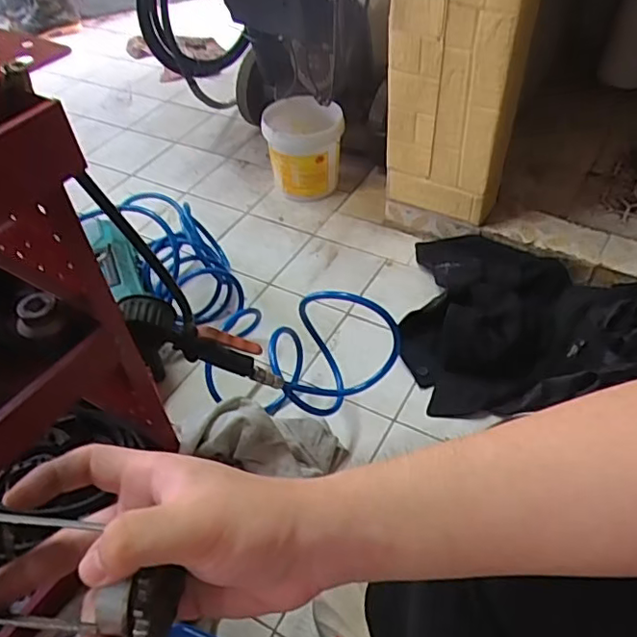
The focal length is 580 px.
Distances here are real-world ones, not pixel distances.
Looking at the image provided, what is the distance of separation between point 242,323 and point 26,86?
2.386 feet

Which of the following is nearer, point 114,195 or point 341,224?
point 341,224

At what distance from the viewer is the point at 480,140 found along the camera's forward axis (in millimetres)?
1266

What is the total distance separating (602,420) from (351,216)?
4.230 ft

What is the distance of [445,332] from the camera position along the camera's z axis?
111.0 centimetres

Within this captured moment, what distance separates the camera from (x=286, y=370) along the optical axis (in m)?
1.183

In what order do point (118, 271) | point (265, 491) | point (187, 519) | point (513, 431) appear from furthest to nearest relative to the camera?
point (118, 271), point (513, 431), point (265, 491), point (187, 519)

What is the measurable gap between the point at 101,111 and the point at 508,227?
1.485m

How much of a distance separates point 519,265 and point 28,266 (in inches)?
39.04

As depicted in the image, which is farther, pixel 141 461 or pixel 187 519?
pixel 141 461

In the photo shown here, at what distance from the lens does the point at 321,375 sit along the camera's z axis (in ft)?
3.833

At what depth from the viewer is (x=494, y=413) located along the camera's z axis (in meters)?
1.075

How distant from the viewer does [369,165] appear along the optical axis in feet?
5.486

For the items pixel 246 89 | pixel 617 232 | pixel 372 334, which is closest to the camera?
pixel 372 334

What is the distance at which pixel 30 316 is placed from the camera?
0.699 meters

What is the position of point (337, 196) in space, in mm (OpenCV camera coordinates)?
(52, -334, 1601)

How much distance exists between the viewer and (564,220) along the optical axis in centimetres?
136.6

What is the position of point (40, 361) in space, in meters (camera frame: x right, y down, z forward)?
(-0.347, 0.054, 0.730)

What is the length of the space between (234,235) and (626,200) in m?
0.994

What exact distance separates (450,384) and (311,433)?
11.35 inches

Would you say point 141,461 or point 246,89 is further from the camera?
point 246,89

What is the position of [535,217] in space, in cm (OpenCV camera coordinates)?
(51.1, -23.7, 137.5)

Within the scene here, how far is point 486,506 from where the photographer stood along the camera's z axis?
0.292m
